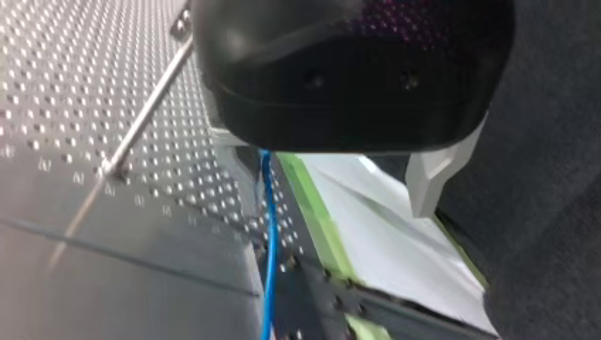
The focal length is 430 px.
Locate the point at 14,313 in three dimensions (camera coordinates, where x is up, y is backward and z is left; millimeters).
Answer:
(-56, -183, 124)

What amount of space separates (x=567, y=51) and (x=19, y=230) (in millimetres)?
873

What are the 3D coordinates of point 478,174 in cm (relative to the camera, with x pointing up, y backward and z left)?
(1.7, -87.2, -34.9)

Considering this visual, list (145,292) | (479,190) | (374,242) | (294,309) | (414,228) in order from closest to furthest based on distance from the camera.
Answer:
(145,292), (294,309), (374,242), (414,228), (479,190)

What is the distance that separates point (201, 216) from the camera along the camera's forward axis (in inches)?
12.94

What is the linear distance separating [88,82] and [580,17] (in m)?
0.808

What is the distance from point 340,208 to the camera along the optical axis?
0.541m

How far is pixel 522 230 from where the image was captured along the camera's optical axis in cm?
77.8

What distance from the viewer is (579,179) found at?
698 millimetres

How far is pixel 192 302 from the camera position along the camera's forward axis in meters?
0.255

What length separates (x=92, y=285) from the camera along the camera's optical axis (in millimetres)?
220

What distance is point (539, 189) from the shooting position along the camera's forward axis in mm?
772

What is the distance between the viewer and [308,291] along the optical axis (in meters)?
0.343

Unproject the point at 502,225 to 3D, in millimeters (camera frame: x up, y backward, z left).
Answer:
(-81, -823, -375)

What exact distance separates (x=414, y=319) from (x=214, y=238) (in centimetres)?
25.1

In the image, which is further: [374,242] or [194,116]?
[374,242]

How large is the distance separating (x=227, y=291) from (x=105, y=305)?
0.084 m

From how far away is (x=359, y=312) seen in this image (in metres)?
0.375

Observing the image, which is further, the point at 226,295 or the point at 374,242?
the point at 374,242

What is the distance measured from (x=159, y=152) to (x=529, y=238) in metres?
0.571

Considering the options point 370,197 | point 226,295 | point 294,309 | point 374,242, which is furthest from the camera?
point 370,197

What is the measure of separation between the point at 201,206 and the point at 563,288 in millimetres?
487

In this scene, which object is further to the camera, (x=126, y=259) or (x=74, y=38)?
(x=74, y=38)
